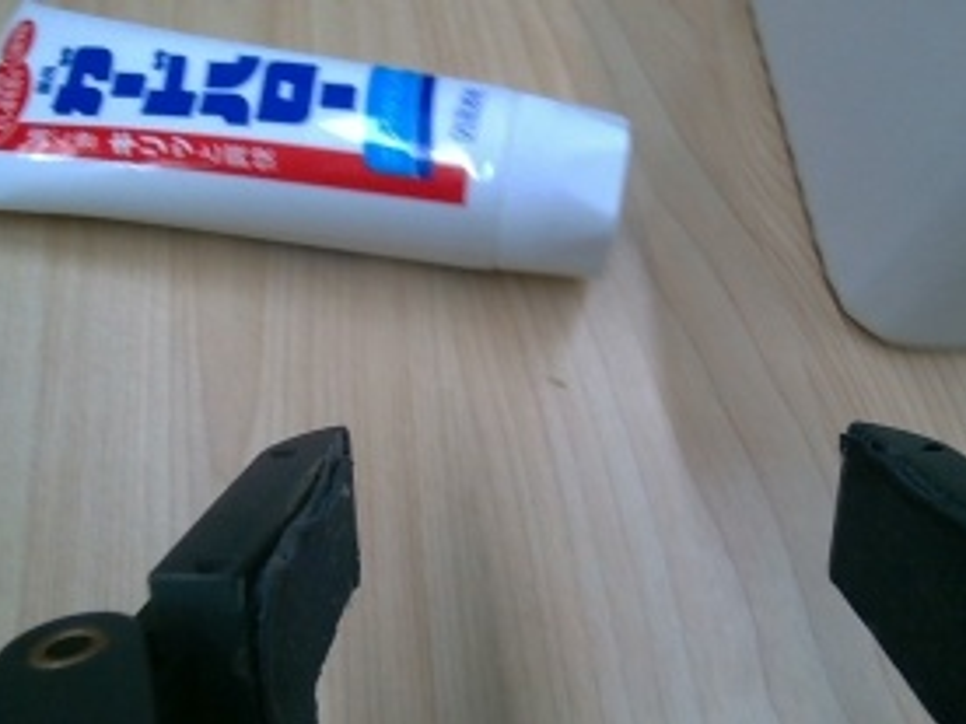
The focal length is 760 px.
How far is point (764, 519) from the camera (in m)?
0.175
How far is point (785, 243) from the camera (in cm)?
20.2
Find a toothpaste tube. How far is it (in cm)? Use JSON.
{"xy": [138, 124], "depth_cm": 16.2}
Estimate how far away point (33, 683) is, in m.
0.060
